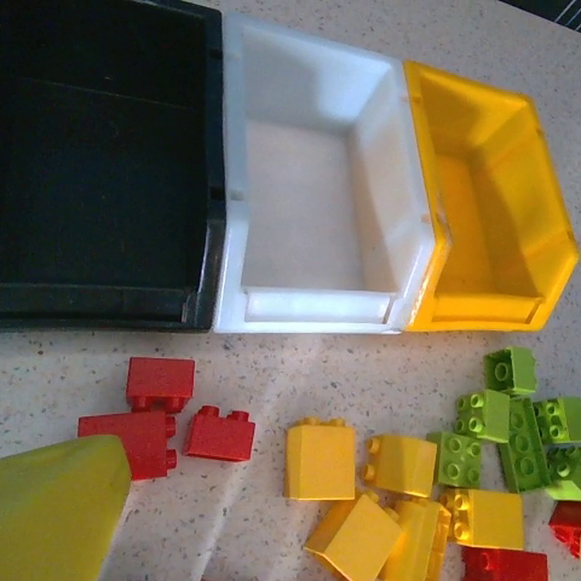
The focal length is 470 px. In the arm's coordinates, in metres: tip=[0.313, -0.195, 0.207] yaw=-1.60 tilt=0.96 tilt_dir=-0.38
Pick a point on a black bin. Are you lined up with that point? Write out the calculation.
Black bin: at (96, 304)
Spot straight below the gripper: (203, 480)
Error right in the picture ≈ -0.067 m
Error up in the picture ≈ 0.078 m
Picture right, in the arm's axes = (cos(yaw), sin(yaw)) = (cos(-1.60), sin(-1.60)) = (-0.029, -1.000)
Picture up, in the arm's axes = (-sin(yaw), cos(yaw)) = (1.000, -0.029)
Move = error right · picture right + error up · picture up = -0.067 · (-0.029, -1.000) + 0.078 · (1.000, -0.029) = (0.080, 0.065) m
Target = tip + move = (0.313, -0.195) + (0.080, 0.065) = (0.393, -0.130) m
Distance to move = √(0.080² + 0.065²) = 0.103 m
Lined up (within 0.02 m)? 0.103 ≥ 0.02, so no
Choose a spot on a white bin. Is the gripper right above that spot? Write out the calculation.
White bin: at (309, 309)
Spot straight below the gripper: (203, 480)
Error right in the picture ≈ 0.042 m
Error up in the picture ≈ 0.092 m
Picture right, in the arm's axes = (cos(yaw), sin(yaw)) = (cos(-1.60), sin(-1.60)) = (-0.029, -1.000)
Picture up, in the arm's axes = (-sin(yaw), cos(yaw)) = (1.000, -0.029)
Move = error right · picture right + error up · picture up = 0.042 · (-0.029, -1.000) + 0.092 · (1.000, -0.029) = (0.091, -0.045) m
Target = tip + move = (0.313, -0.195) + (0.091, -0.045) = (0.404, -0.240) m
Distance to move = √(0.091² + (-0.045)²) = 0.102 m
Lined up (within 0.02 m)? 0.102 ≥ 0.02, so no
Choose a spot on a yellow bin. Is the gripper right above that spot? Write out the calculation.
Yellow bin: at (552, 260)
Spot straight below the gripper: (203, 480)
Error right in the picture ≈ 0.215 m
Error up in the picture ≈ 0.148 m
Picture right, in the arm's axes = (cos(yaw), sin(yaw)) = (cos(-1.60), sin(-1.60)) = (-0.029, -1.000)
Picture up, in the arm's axes = (-sin(yaw), cos(yaw)) = (1.000, -0.029)
Move = error right · picture right + error up · picture up = 0.215 · (-0.029, -1.000) + 0.148 · (1.000, -0.029) = (0.142, -0.219) m
Target = tip + move = (0.313, -0.195) + (0.142, -0.219) = (0.455, -0.414) m
Distance to move = √(0.142² + (-0.219)²) = 0.261 m
Lined up (within 0.02 m)? 0.261 ≥ 0.02, so no
